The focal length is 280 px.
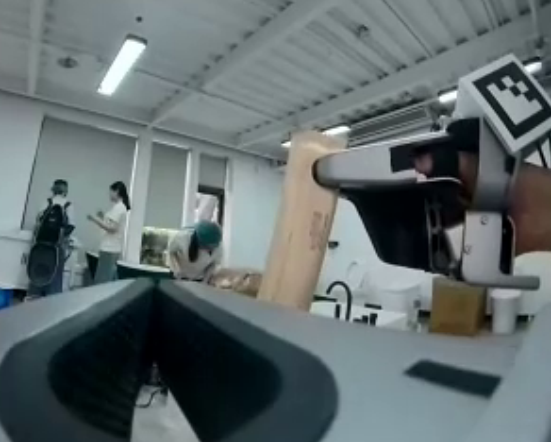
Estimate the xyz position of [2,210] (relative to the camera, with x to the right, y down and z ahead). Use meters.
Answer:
(-3.377, 0.070, 2.557)

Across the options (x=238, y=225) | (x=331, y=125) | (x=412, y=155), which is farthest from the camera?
(x=238, y=225)

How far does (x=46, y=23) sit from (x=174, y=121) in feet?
8.996

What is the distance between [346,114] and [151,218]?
11.330 ft

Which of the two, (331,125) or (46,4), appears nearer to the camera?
(46,4)

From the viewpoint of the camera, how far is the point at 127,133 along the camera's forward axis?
12.942 ft

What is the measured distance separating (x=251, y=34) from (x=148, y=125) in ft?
7.932

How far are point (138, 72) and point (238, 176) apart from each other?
306.5cm

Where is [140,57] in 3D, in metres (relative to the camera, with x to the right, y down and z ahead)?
(-1.342, -1.743, 2.469)

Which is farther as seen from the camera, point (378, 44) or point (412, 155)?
point (378, 44)

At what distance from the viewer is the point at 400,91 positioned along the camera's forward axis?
11.203 feet

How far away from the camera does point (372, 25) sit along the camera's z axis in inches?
94.70

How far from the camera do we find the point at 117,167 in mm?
3871

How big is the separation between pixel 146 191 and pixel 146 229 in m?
0.613

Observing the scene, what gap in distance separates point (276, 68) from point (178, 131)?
7.117 ft

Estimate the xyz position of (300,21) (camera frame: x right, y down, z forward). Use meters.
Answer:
(0.323, -1.563, 2.066)

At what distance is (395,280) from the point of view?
482.5cm

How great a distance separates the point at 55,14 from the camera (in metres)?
1.548

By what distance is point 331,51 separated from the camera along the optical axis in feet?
9.169

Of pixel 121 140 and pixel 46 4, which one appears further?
pixel 121 140

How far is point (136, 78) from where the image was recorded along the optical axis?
113.26 inches

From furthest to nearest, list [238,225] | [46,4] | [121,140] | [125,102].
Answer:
1. [238,225]
2. [121,140]
3. [125,102]
4. [46,4]

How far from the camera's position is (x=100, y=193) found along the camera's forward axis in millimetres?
3674
